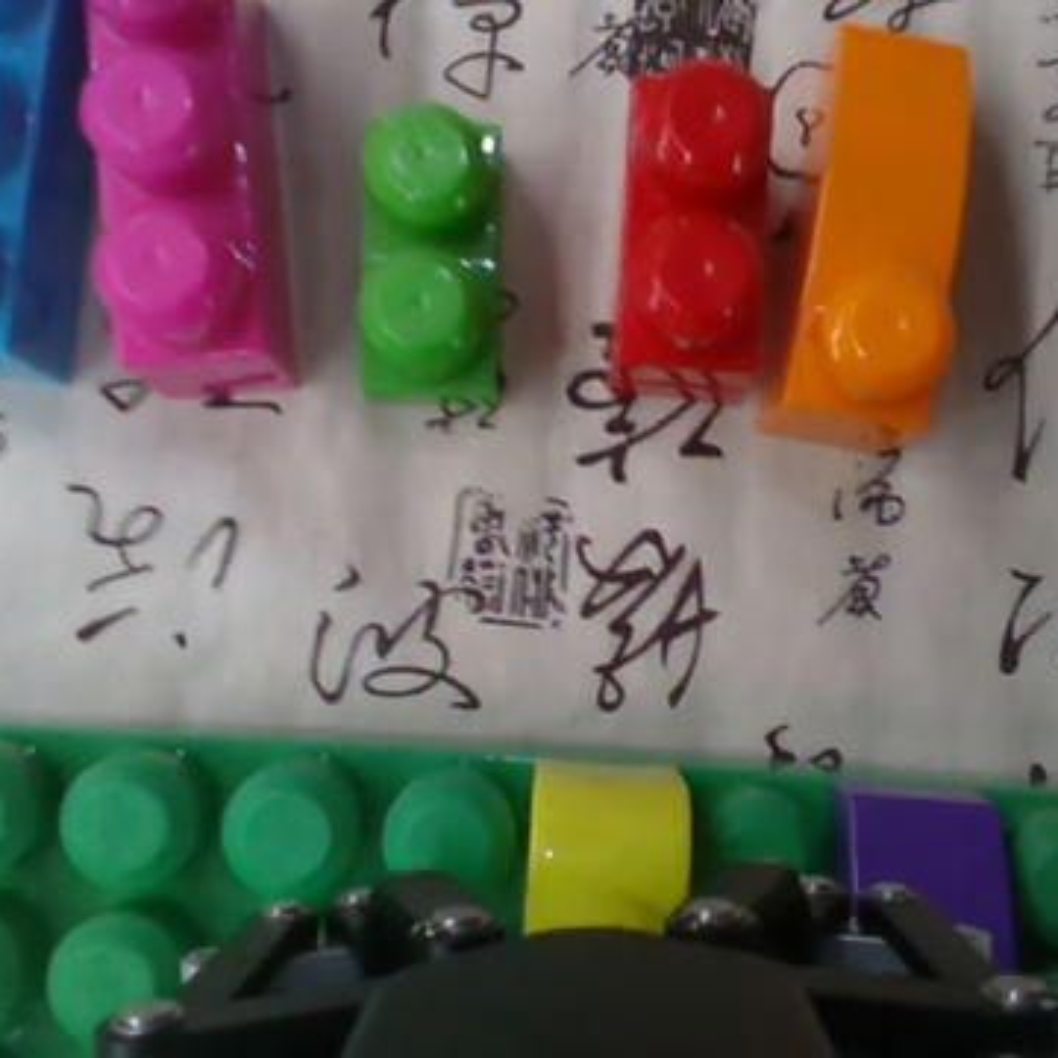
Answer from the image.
Sweeping the orange brick @ (x=871, y=342) closer to the green block @ (x=433, y=151): fingers go on which side of the orange brick @ (x=871, y=342), left or right, in the camera view?
A. left B. right
B.
Suppose two grippers wait at opposite side edges of the image. Which one, left or right, has the shorter reach to the orange brick @ (x=871, y=342)?
A. left B. right
B.
In top-left-origin pixel coordinates, would checking whether the y of the green block @ (x=433, y=151) exceeds the y of the orange brick @ (x=871, y=342) return true?
A. yes B. no
B.
Which way should the camera turn, right or left, for the purple brick @ (x=924, y=839) to still be visible after whatever is at the centre of the current view has left the frame?
A. left B. right
B.
After turning the picture upside down, would the pink block @ (x=177, y=113) end up nearer the bottom edge than the orange brick @ (x=871, y=342)?
A. yes B. no
A.
In the camera image, which one lacks the other on its right side: the green block @ (x=433, y=151) or the purple brick @ (x=924, y=839)?
A. the green block B. the purple brick
B.
